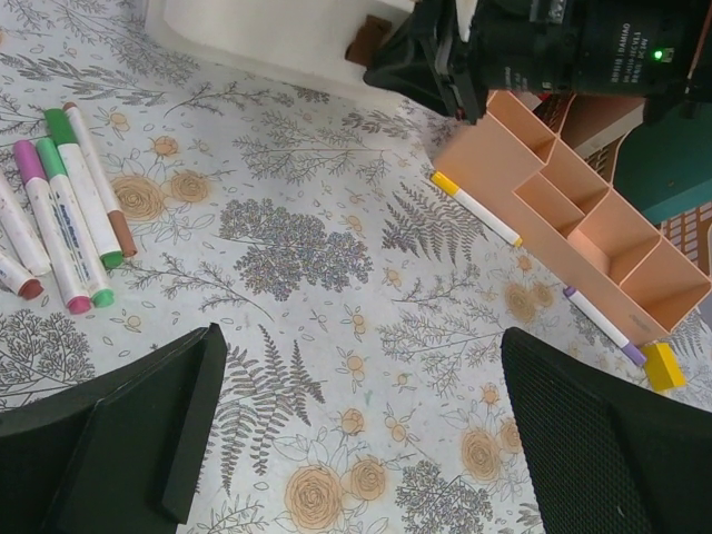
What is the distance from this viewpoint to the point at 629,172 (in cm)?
56.3

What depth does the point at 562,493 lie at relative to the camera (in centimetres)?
10.0

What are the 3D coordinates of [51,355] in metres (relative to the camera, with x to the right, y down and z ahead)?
(-0.172, 0.050, 0.272)

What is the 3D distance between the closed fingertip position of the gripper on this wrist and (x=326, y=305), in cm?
22.8

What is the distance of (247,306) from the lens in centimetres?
34.4

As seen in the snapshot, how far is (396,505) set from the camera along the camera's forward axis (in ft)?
1.07

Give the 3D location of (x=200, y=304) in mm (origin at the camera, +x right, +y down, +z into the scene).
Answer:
(-106, 26, 328)

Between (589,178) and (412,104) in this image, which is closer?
(589,178)

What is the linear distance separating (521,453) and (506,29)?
1.065 feet

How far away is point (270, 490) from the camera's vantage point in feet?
0.96

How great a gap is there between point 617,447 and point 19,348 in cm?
29.8

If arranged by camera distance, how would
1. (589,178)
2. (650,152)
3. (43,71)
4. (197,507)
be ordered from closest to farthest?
(197,507)
(43,71)
(589,178)
(650,152)

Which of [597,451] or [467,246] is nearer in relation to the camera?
[597,451]

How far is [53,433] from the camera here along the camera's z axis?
0.229ft

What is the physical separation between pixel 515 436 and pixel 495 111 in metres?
0.33

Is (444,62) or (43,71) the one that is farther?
(43,71)

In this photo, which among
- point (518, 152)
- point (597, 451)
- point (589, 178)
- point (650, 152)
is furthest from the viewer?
point (650, 152)

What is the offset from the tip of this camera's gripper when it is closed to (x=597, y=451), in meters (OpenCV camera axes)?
(0.042, 0.013, -0.065)

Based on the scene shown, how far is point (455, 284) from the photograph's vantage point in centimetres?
45.5

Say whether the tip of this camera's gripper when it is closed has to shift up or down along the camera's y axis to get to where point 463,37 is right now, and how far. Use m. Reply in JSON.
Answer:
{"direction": "up", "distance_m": 0.149}

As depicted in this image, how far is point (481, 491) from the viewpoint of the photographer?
36.3 cm

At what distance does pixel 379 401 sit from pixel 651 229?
14.60 inches

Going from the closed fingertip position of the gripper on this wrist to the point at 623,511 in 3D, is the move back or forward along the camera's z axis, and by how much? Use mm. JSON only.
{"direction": "back", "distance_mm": 73}

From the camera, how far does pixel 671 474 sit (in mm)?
64

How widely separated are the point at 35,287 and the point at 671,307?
0.61 meters

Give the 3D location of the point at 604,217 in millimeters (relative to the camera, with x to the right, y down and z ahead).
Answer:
(280, -56, 530)

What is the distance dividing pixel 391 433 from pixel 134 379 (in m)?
0.28
